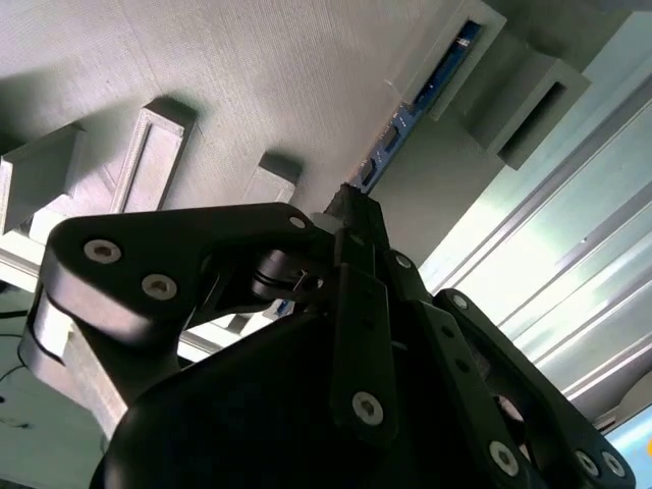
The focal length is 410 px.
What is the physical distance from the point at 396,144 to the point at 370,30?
4.1 cm

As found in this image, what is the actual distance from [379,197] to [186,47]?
0.313 ft

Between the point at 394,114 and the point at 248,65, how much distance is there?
58 mm

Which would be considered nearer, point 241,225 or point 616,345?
point 241,225

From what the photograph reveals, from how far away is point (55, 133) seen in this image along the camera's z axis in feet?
0.506

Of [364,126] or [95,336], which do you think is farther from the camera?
[364,126]

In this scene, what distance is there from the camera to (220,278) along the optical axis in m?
0.102

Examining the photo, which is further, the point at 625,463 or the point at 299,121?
the point at 299,121

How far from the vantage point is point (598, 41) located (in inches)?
5.57

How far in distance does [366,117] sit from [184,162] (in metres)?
0.078

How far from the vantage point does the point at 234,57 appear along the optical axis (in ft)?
0.485

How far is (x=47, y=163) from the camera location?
15.3 cm

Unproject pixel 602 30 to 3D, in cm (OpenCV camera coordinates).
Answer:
(9.7, -7.4, 14.0)

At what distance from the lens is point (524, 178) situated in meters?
0.176

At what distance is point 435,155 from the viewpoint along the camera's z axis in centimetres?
16.6

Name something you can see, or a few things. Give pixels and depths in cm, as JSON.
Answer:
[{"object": "ram stick", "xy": [420, 97], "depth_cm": 13.5}, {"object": "grey tray", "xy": [256, 80], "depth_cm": 15.2}]

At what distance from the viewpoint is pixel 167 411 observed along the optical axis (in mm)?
59

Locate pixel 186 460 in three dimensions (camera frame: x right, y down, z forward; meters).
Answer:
(-0.019, 0.030, 0.055)
